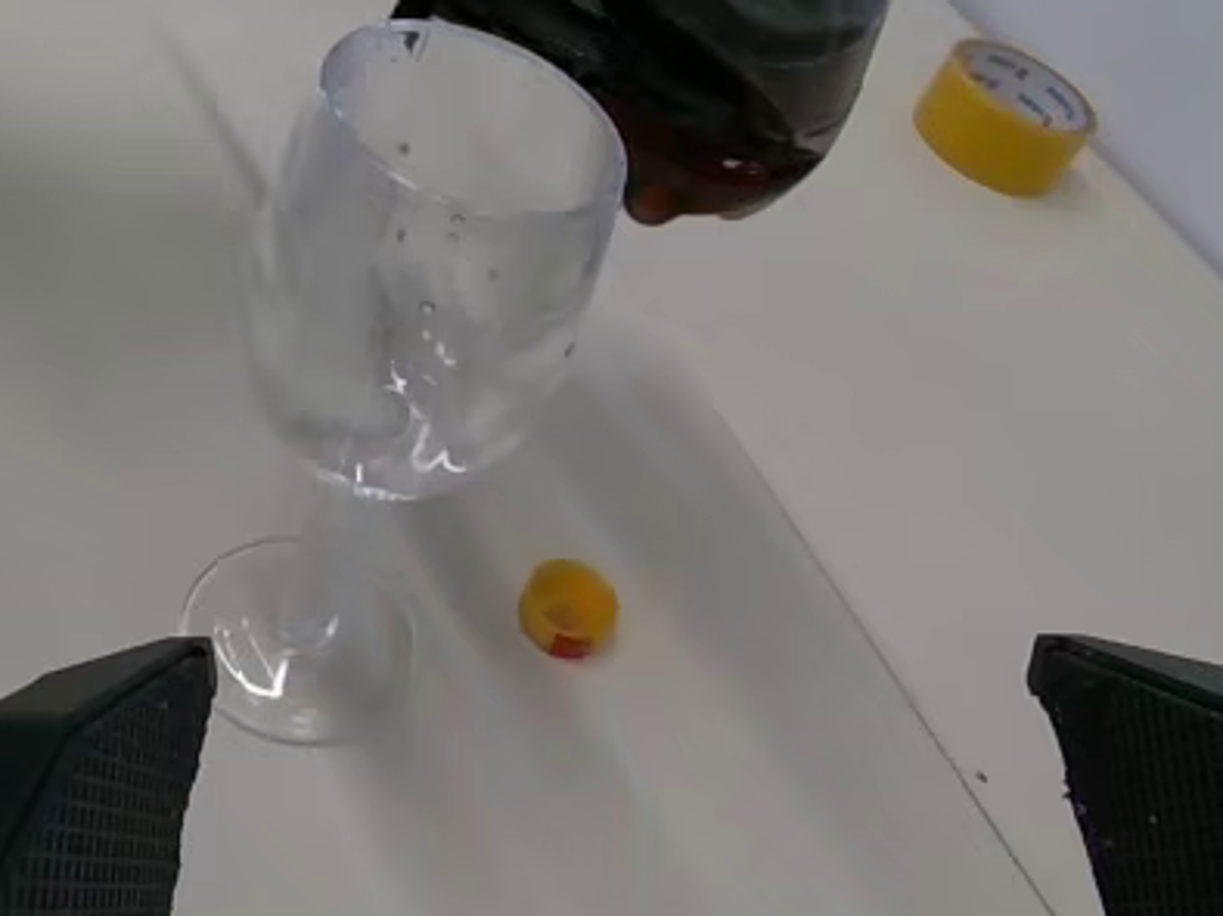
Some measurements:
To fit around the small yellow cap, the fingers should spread 3.1 cm.
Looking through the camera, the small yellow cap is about 37.0 cm away.
